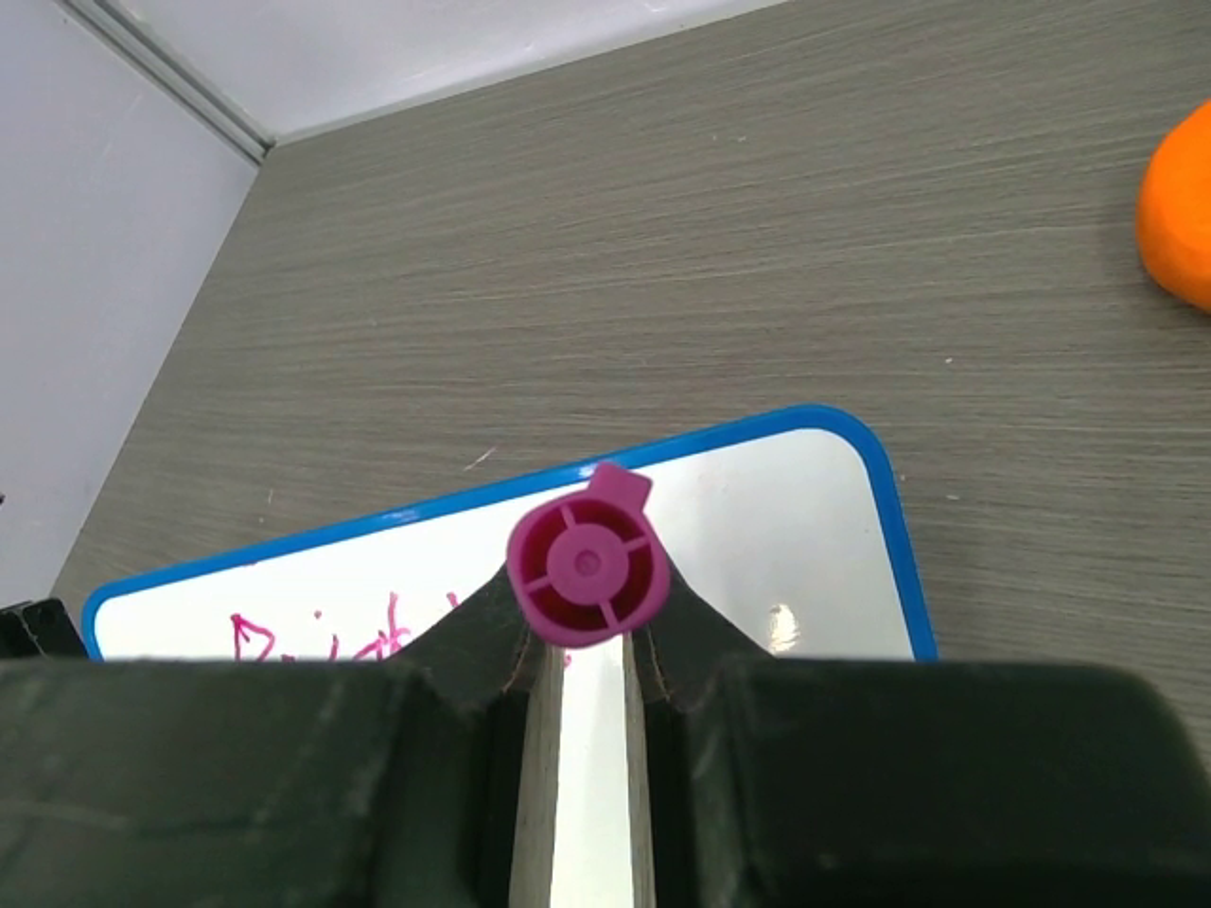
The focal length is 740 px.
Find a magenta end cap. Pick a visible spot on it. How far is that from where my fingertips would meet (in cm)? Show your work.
Where the fingertips would meet: at (594, 542), depth ~ 14.9 cm
Magenta end cap: at (587, 566), depth ~ 8.2 cm
Ahead = object depth - fingertip depth = 8.2 - 14.9 = -6.7 cm
Right of the fingertips ~ 0.0 cm
Down from the fingertips ~ -0.5 cm
Distance = sqrt(ahead**2 + right**2 + down**2) = sqrt((-6.7)**2 + 0.0**2 + (-0.5)**2) = 6.7 cm
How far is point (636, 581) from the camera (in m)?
0.083
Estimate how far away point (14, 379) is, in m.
0.623
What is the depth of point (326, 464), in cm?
49.7
